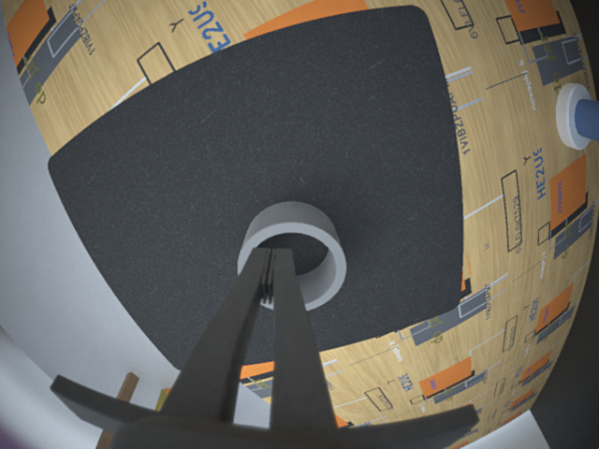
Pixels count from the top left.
The camera depth at pixel (395,347) is 34 centimetres.
Pixel (17,121) sits 90 centimetres from the camera.
From the viewpoint of this photo, pixel (553,146) is 22 centimetres away.
The estimated distance from pixel (395,347) to pixel (553,146) is 36 centimetres.
From the viewpoint of this photo, pixel (252,64) is 19 centimetres away.
From where the picture was taken, pixel (436,132) is about 22 centimetres away.
The photo places pixel (176,80) at a depth of 19 centimetres.
